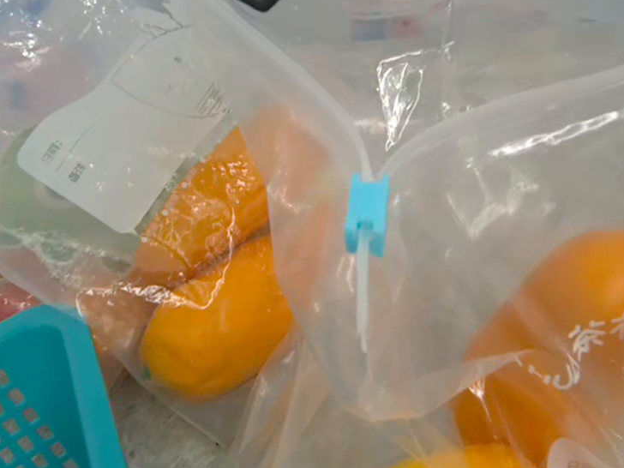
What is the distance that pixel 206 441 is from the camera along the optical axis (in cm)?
36.8

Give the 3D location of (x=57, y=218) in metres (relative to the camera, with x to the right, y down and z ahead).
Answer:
(-0.138, -0.009, 0.329)

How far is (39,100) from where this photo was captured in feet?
1.132

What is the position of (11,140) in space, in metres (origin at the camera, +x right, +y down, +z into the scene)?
(-0.165, -0.050, 0.332)

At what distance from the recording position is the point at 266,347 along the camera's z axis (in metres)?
0.340

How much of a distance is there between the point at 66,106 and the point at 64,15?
0.234 ft

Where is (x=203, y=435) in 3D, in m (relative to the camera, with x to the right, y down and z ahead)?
(-0.065, 0.114, 0.371)

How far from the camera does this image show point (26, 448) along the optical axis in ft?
1.134

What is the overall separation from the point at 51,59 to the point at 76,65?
1.5 centimetres

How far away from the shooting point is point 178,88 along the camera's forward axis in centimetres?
36.6

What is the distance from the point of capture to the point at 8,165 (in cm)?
32.7

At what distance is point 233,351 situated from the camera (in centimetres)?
33.0

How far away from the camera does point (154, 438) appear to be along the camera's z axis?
1.246 feet

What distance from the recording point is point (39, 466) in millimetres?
352
